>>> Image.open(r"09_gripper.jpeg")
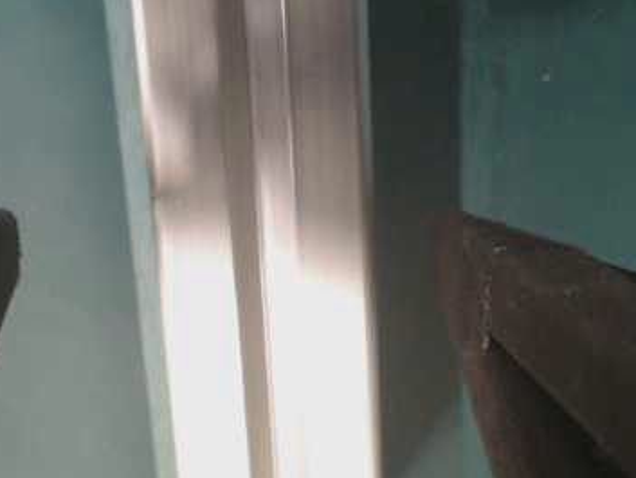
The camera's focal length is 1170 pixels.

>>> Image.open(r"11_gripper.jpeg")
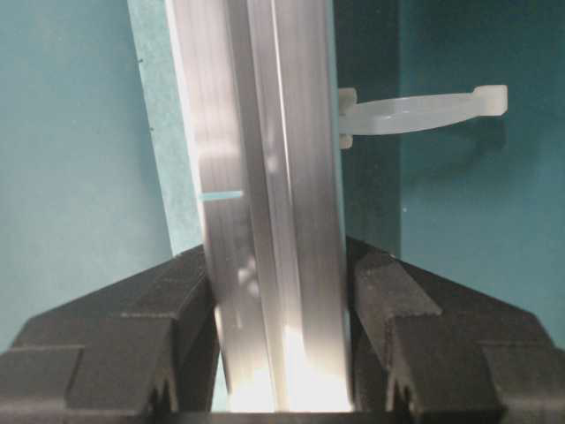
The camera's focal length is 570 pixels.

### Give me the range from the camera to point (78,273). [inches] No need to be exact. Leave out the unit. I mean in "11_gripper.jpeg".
8

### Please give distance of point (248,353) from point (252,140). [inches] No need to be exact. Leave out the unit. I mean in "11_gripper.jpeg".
2

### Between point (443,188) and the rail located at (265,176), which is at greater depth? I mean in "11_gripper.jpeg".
point (443,188)

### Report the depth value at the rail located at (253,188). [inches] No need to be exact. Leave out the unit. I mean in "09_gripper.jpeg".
6

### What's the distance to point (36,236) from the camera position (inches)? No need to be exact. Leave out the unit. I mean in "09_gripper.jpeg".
9

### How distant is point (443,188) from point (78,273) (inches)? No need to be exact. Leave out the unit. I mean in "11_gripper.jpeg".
5

